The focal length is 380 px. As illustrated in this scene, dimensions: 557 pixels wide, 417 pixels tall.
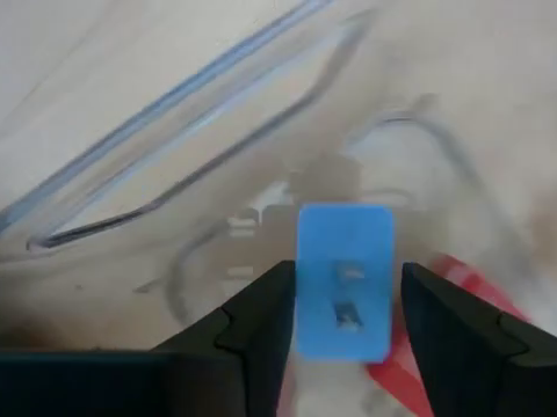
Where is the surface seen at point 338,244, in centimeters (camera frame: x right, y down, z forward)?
(1.7, 1.0, 10.5)

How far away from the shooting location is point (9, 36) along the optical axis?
17.5 cm

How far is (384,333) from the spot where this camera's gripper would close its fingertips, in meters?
0.019

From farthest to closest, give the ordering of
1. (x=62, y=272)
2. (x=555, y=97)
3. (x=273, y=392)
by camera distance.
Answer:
(x=62, y=272), (x=555, y=97), (x=273, y=392)

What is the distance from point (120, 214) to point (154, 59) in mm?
70

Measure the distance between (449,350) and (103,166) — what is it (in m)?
0.158

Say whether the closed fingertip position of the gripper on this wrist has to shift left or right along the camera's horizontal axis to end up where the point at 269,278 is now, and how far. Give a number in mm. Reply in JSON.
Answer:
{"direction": "left", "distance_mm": 22}

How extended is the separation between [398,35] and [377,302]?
0.381ft

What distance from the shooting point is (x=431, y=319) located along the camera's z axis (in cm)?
8.0

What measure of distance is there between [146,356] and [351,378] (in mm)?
153

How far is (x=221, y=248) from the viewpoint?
171 millimetres

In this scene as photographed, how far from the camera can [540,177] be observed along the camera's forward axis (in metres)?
0.154

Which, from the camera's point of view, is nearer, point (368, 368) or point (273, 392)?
point (273, 392)

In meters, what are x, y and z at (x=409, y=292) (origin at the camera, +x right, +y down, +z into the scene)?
(0.034, 0.022, 0.096)

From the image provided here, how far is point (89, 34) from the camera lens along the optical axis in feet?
0.561

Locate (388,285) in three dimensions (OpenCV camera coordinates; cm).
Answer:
(3.1, 2.2, 10.4)

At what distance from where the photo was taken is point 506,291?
0.158 meters

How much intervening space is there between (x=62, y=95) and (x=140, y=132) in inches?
1.52

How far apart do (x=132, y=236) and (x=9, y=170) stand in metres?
0.063

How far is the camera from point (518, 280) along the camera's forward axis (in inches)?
6.18

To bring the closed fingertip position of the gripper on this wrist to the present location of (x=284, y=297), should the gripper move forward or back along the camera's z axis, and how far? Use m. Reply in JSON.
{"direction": "back", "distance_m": 0.024}

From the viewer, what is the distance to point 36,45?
0.570 feet

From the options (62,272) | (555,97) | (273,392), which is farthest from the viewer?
(62,272)

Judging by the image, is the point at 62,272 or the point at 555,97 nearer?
the point at 555,97

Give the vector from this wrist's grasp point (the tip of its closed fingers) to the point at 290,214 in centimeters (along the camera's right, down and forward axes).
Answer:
(-1.4, -1.7, 5.8)

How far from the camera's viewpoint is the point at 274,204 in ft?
0.548

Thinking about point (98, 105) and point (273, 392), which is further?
point (98, 105)
